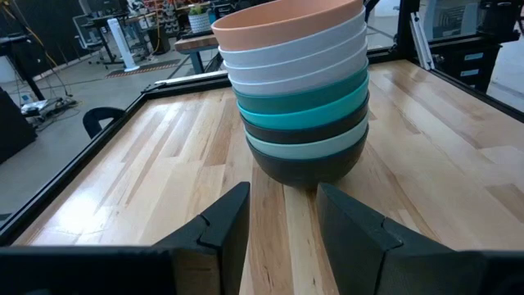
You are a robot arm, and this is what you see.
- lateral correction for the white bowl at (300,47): right
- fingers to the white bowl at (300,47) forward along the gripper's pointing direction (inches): 5.2
